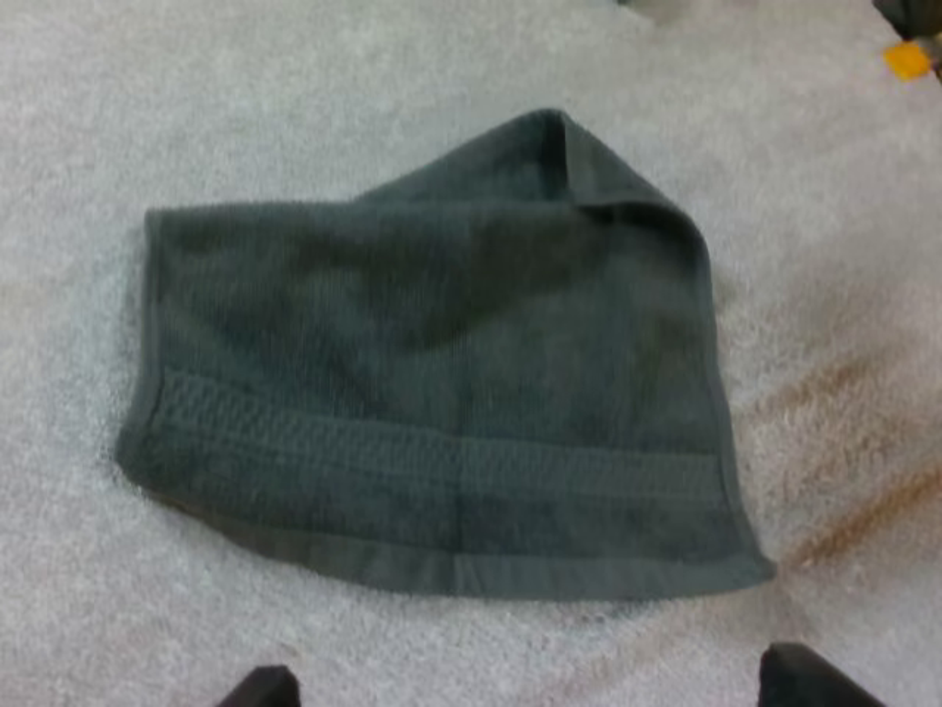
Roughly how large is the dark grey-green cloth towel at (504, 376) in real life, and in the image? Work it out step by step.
True span ~ 27.3 cm
Endpoints: (119, 456), (714, 334)
Span in pixels = sqrt((714 - 119)**2 + (456 - 334)**2) = 607 px
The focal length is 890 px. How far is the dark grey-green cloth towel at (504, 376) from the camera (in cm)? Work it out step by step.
Distance = focal length * true span / span in pixels = 890 * 27.3 / 607 = 40.0 cm
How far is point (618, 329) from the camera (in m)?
0.42
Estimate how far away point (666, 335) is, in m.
0.43
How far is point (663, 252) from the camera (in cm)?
44.8
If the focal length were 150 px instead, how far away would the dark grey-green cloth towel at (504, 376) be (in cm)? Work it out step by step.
Distance = focal length * true span / span in pixels = 150 * 27.3 / 607 = 6.7 cm
